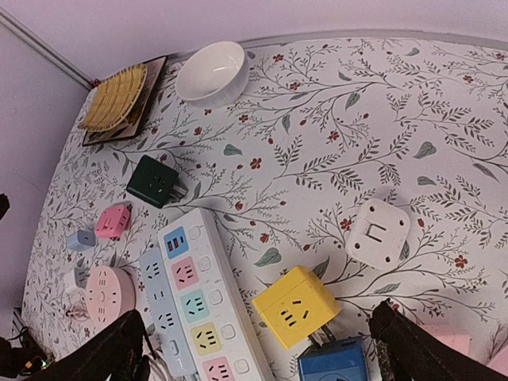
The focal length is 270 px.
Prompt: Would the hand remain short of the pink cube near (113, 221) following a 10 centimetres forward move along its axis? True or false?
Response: true

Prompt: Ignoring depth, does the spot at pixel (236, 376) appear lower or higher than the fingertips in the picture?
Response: lower

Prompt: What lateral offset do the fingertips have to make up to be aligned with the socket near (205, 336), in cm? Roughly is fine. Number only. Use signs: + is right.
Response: -6

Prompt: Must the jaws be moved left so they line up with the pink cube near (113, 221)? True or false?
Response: true

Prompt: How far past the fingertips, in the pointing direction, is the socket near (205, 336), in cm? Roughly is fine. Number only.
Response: 11

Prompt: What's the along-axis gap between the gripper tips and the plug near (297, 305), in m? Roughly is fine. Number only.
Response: 0.09

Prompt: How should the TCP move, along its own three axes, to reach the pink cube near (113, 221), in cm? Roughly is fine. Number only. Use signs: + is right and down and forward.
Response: [-23, 13, 28]

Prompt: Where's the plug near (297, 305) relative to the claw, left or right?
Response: right

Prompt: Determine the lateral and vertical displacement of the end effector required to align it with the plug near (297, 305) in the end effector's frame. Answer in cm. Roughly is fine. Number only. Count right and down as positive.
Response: [4, 10]

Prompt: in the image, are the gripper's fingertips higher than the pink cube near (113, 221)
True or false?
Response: false

